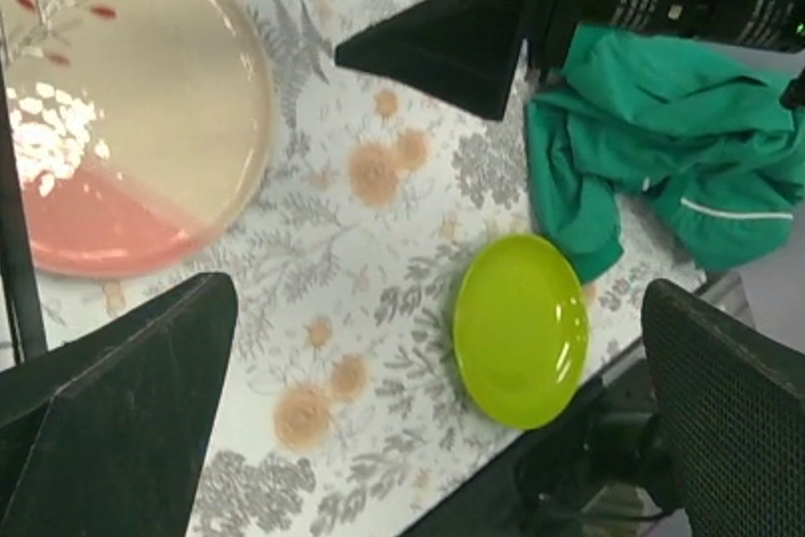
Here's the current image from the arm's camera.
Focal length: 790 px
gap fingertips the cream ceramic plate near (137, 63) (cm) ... 36.2
